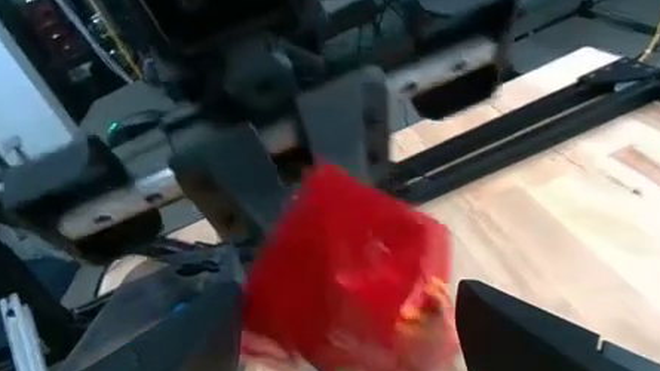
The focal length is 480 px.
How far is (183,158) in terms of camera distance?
0.484 ft

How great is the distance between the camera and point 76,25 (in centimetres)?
311.6

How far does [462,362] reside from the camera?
1.218ft

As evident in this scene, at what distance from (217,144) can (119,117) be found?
3.549 ft

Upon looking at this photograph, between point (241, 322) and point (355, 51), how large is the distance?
0.105m

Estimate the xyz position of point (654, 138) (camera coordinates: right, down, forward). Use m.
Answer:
(0.324, -0.046, 0.494)

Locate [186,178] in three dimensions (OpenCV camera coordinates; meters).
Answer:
(-0.046, -0.002, 0.151)

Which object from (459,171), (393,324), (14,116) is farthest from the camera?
(14,116)

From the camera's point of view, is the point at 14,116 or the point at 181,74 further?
the point at 14,116

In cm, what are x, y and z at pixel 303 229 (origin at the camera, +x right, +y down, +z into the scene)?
(-0.6, 0.9, 10.2)

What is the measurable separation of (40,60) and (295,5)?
353.3 centimetres

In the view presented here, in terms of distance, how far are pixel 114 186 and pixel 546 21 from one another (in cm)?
333.5

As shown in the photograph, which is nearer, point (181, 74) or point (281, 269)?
point (281, 269)

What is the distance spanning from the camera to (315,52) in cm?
16.9

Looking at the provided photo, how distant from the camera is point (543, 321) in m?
0.083

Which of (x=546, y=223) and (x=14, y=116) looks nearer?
(x=546, y=223)

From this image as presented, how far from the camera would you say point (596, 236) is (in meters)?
0.420

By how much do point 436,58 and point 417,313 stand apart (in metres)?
0.105

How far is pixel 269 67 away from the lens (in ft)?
0.522

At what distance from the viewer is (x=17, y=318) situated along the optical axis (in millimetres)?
498

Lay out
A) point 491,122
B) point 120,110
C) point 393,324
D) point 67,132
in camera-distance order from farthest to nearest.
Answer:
point 67,132 → point 120,110 → point 491,122 → point 393,324

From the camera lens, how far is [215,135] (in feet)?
0.489

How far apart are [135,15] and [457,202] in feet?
1.447
